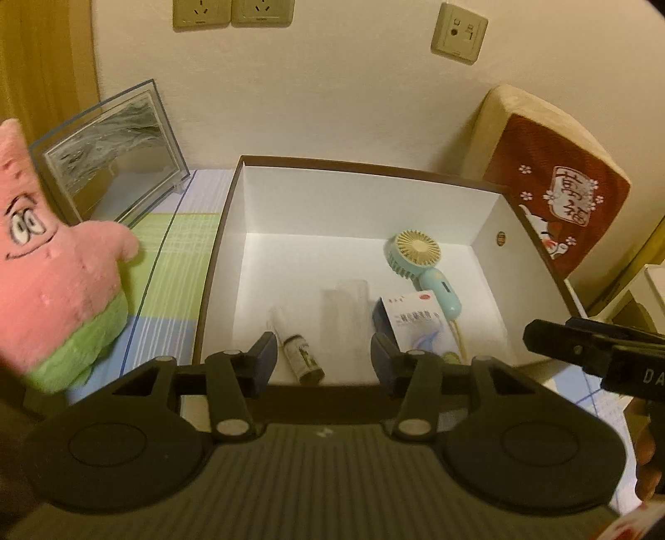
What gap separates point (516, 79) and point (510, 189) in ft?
0.812

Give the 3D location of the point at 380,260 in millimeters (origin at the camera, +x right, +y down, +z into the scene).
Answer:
(72, -4, 399)

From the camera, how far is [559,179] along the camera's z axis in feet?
1.050

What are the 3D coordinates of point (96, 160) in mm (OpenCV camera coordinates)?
(-287, -131, 297)

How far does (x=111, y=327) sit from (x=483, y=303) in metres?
0.436

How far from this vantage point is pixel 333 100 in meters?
0.433

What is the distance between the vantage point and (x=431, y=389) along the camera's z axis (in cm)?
7.6

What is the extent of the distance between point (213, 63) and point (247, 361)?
0.436m

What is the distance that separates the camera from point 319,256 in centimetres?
39.1

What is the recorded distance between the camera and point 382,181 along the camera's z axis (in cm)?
34.9

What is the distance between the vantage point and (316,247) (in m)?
0.400

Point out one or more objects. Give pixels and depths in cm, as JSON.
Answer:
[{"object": "little dark bottle", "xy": [302, 352], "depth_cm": 28.4}, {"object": "pink plush star", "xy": [62, 265], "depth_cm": 18.3}]

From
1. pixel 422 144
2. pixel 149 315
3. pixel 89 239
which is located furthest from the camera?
pixel 422 144

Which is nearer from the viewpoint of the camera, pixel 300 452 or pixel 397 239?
pixel 300 452

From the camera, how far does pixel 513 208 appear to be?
346 mm

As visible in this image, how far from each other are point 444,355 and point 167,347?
27.7 centimetres

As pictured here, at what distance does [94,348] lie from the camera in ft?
0.704

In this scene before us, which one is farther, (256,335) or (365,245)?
(365,245)
